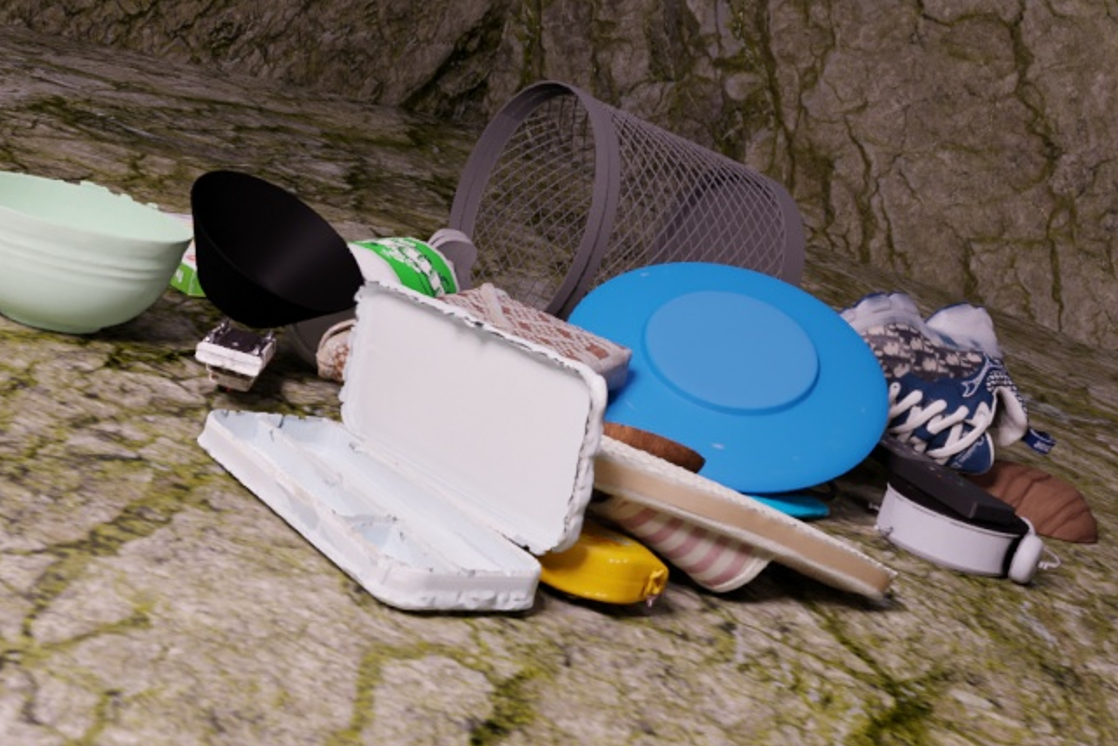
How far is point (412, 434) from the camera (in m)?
0.727
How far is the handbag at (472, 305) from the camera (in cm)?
100.1
